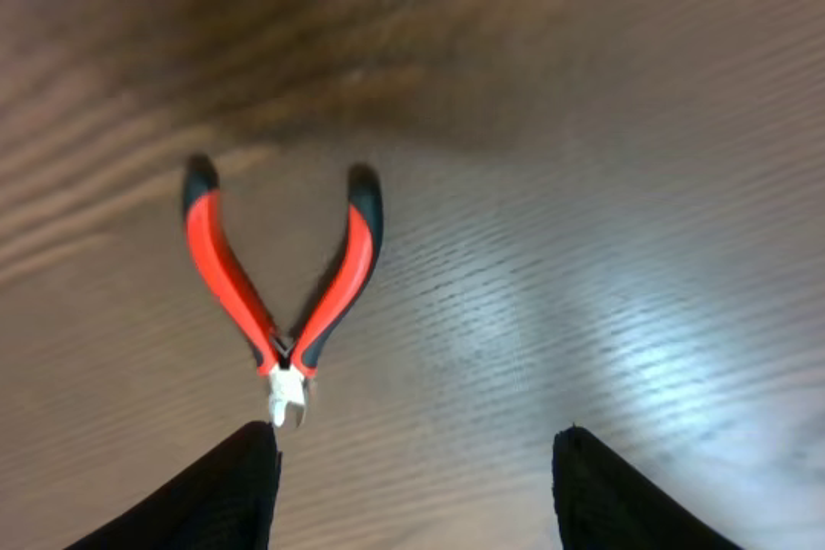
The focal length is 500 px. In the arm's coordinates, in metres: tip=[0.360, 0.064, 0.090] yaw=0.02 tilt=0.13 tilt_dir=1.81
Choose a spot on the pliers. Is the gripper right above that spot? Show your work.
Pliers: pixel (284, 361)
Spot straight below the gripper: (425, 277)
Error right in the image ~ -0.057 m
Error up in the image ~ -0.035 m
Image right, in the arm's axes = (cos(yaw), sin(yaw)) = (cos(0.02), sin(0.02)) = (1.000, 0.020)
Image up, in the arm's axes = (-sin(yaw), cos(yaw)) = (-0.020, 1.000)
Move = error right * image right + error up * image up = -0.057 * (1.000, 0.020) + (-0.035) * (-0.020, 1.000) = (-0.056, -0.036) m
New position = tip + move = (0.360, 0.064) + (-0.056, -0.036) = (0.304, 0.028) m
Distance to move = sqrt((-0.056)**2 + (-0.036)**2) = 0.067 m
Lined up (within 0.02 m)? 0.067 >= 0.02, so no
